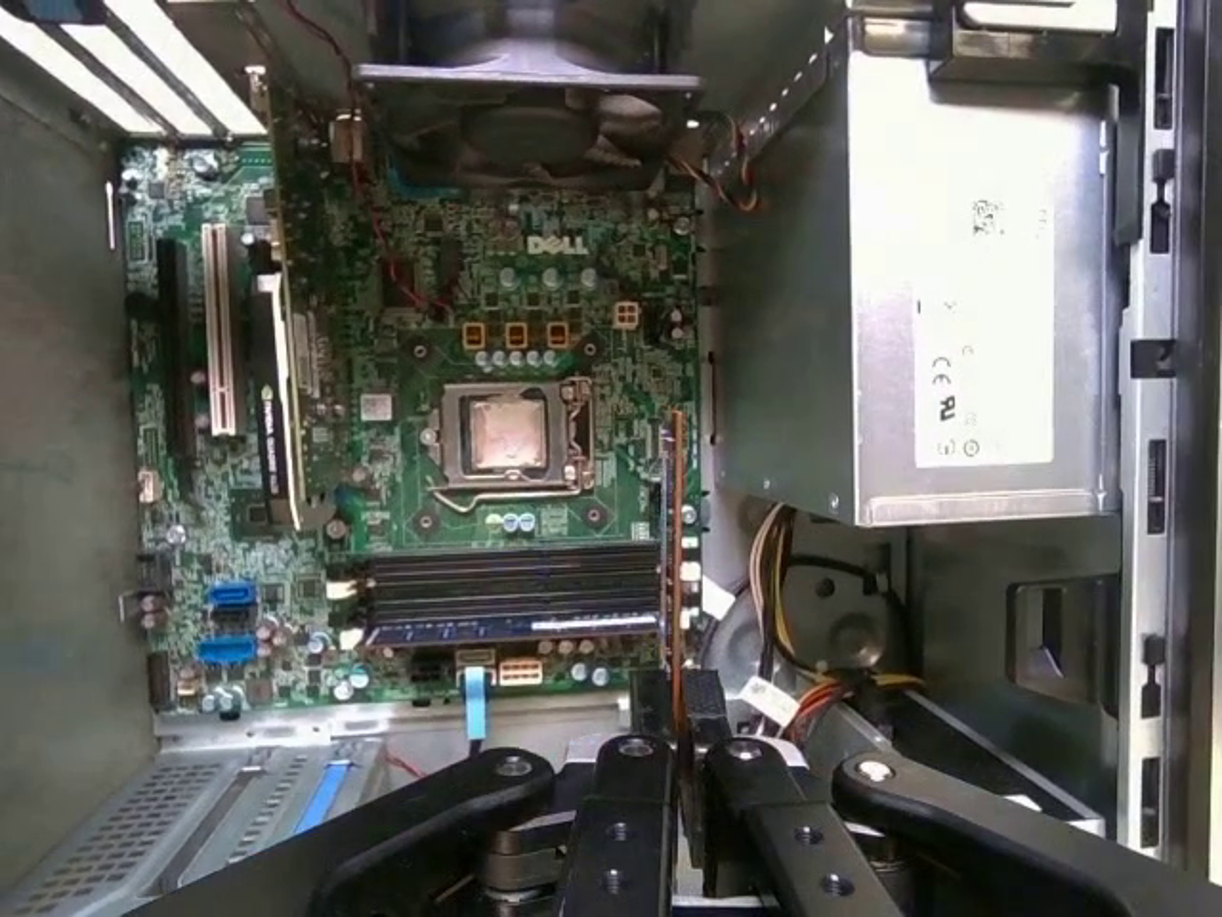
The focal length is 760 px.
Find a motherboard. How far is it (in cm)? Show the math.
Position in the image: (409, 392)
Endpoints: (134, 409), (695, 403)
Apparent span = √((695 − 134)² + (409 − 403)²) = 561 px
True span ≈ 24.4 cm
Distance from the camera = focal length × true span / apparent span = 760 × 24.4 / 561 = 33.1 cm
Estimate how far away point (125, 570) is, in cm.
31.2
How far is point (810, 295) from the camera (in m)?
0.237
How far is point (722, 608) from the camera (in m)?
0.358
